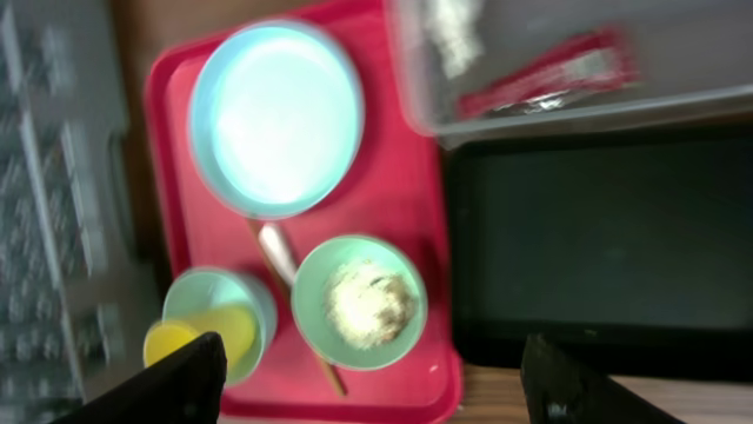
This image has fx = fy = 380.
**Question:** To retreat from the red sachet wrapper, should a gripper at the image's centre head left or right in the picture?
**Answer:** Left

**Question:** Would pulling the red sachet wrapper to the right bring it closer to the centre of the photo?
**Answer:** No

